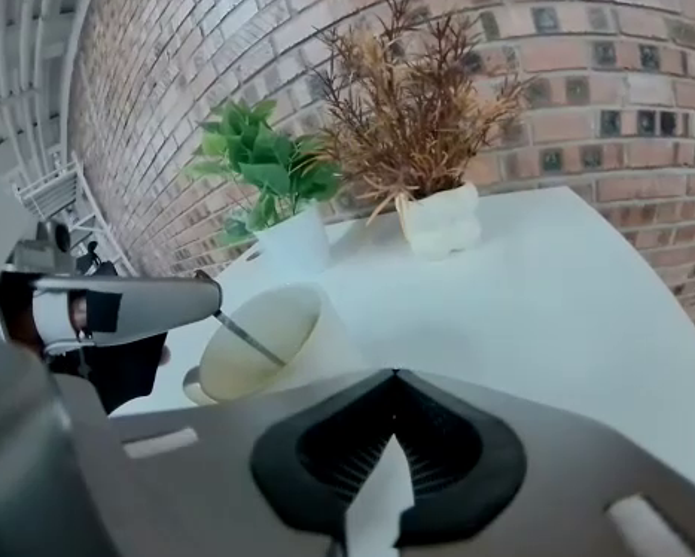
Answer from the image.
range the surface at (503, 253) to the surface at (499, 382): 16 cm
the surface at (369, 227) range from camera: 43 cm
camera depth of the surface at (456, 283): 22 cm
